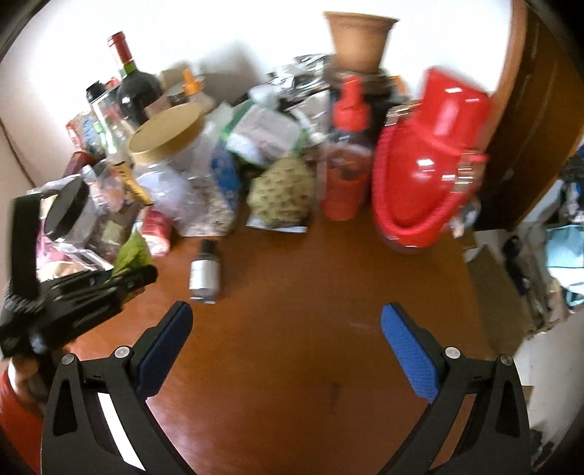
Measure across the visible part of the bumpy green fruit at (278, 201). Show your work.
True span: about 9.1 cm
Opposite edges: (256, 219), (314, 173)
Span in the image = sqrt((314 - 256)^2 + (219 - 173)^2) = 74 px
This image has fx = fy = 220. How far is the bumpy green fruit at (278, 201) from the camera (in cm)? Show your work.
Depth = focal length * true span / span in the image = 220 * 9.1 / 74 = 27.1 cm
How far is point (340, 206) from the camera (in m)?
0.26
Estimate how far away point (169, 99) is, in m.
0.26
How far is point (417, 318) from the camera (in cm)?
20.7
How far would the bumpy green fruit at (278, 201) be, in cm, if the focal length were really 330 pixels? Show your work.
Depth = focal length * true span / span in the image = 330 * 9.1 / 74 = 40.6 cm
